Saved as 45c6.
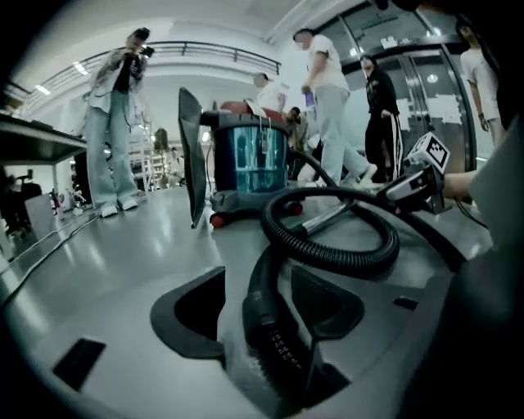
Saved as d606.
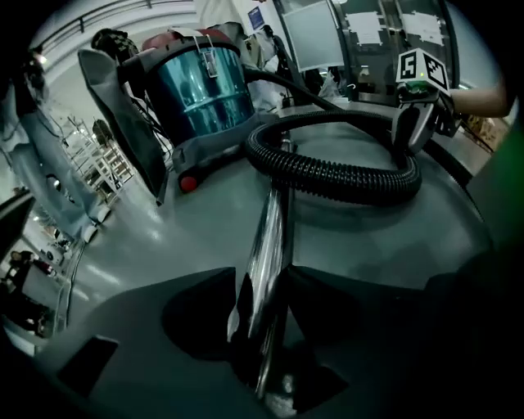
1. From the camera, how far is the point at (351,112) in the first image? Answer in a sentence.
From where the picture was taken, the point at (351,112) in the first image is about 183.0 centimeters away.
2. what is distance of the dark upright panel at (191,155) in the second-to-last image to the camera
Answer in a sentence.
The dark upright panel at (191,155) in the second-to-last image has a depth from the camera of 27.6 centimeters.
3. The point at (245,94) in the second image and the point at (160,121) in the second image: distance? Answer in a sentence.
The segment joining the point at (245,94) in the second image and the point at (160,121) in the second image has a length of 24.7 centimeters.
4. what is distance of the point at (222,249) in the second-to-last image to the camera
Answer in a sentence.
Relative to the camera, the point at (222,249) in the second-to-last image sits at a depth of 26.3 centimeters.
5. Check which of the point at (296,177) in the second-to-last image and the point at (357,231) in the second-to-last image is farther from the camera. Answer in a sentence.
Given the point at (296,177) in the second-to-last image and the point at (357,231) in the second-to-last image, the farther one from the lens is the point at (296,177) in the second-to-last image.
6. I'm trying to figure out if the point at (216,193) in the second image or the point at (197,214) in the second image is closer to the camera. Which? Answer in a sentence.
When the point at (216,193) in the second image and the point at (197,214) in the second image are compared by distance to the camera, the closer is the point at (197,214) in the second image.
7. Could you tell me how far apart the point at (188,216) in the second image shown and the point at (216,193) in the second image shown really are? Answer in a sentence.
The actual distance between the point at (188,216) in the second image shown and the point at (216,193) in the second image shown is close to 6.9 centimeters.
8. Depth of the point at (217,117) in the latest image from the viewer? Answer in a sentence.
The camera sees the point at (217,117) in the latest image at a depth of 25.7 centimeters.
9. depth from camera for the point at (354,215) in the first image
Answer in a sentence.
The point at (354,215) in the first image is at a depth of 42.8 centimeters.
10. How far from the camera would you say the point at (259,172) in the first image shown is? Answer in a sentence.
The point at (259,172) in the first image shown sits 40.1 centimeters from the camera.
